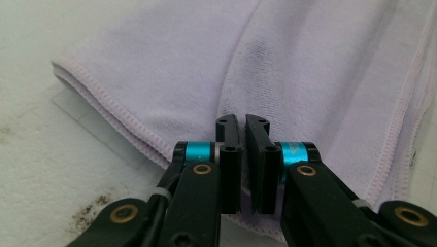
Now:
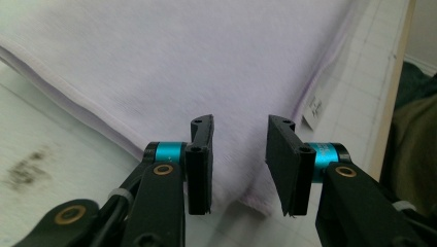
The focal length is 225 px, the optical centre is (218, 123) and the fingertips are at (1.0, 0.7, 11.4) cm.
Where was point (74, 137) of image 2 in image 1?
[142, 177]
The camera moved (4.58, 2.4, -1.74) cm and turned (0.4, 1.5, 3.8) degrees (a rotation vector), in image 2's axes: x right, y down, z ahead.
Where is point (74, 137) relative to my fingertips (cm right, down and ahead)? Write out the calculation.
Match in image 1: (142, 177)
Lens distortion: small
Corrected for the turn = (142, 177) rotated by (-0.4, -1.5, -3.8) degrees = (139, 184)
Shift in x = 139 - 74 = 65 px
Pixels from centre = 139 - 218 = -79 px
Depth = (focal length * move right - pixels from centre * move ahead) / shift = (225 * 4.58 - (-79) * (-1.74)) / 65 = (1030.5 - 137.46) / 65 = 893.04 / 65 = 13.7 cm
Right of the camera = (x - centre x) * depth / focal length = (74 - 218) * 13.7 / 225 = -8.8 cm
Down from the camera = (y - centre y) * depth / focal length = (137 - 123) * 13.7 / 225 = 0.9 cm
Offset = (right, down, depth) - fingertips = (-8.8, 0.9, 13.7) - (1.0, 0.7, 11.4) = (-9.8, 0.2, 2.3) cm
Between the fingers? no
